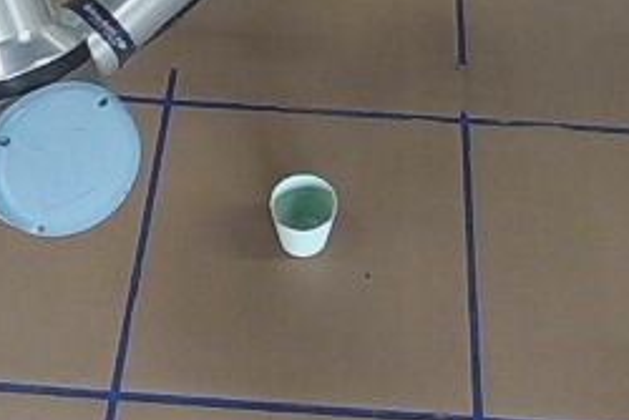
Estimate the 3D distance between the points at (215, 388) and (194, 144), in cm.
33.2
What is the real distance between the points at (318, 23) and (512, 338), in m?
0.527
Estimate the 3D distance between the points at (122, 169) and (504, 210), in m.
0.621
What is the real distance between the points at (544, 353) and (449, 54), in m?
0.444
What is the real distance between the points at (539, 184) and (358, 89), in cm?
27.1
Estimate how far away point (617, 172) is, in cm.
119.9
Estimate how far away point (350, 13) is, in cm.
135.3
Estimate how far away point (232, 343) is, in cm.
106.0
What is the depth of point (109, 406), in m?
1.021
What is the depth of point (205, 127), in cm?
123.2
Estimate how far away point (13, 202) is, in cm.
64.8
